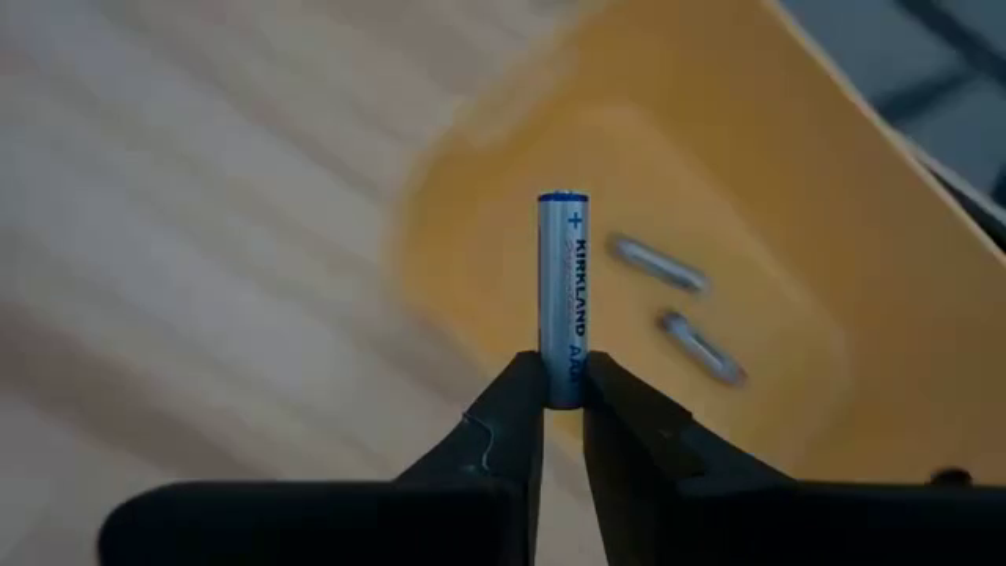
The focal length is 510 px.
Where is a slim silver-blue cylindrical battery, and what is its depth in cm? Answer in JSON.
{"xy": [561, 296], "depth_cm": 9.7}
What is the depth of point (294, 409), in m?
0.211
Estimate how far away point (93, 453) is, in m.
0.201
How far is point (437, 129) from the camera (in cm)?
22.2
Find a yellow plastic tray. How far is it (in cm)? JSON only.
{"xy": [739, 236], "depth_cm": 23.3}
